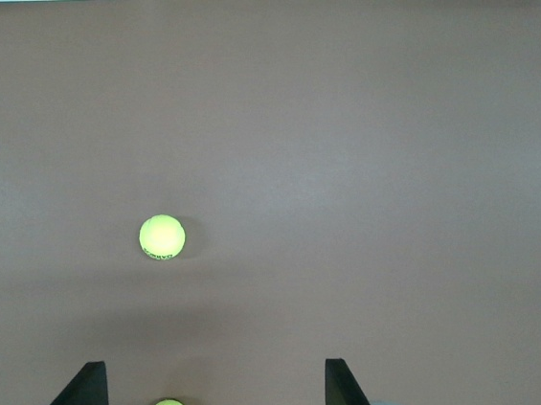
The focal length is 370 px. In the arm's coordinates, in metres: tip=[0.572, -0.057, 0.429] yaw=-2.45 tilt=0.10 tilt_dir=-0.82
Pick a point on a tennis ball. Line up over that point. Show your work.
Tennis ball: at (163, 234)
Spot straight below the gripper: (233, 264)
Gap right in the image: about -0.099 m
Gap up in the image: about 0.051 m
Image right, in the arm's axes = (cos(yaw), sin(yaw)) = (cos(-2.45), sin(-2.45)) = (-0.770, -0.638)
Image up, in the arm's axes = (-sin(yaw), cos(yaw)) = (0.638, -0.770)
Move = gap right * image right + gap up * image up = -0.099 * (-0.770, -0.638) + 0.051 * (0.638, -0.770) = (0.109, 0.024) m
Target = tip + move = (0.572, -0.057) + (0.109, 0.024) = (0.681, -0.033) m
Length of the move = sqrt(0.109^2 + 0.024^2) = 0.112 m
Lined up already (within 0.02 m)? 0.112 >= 0.02, so no
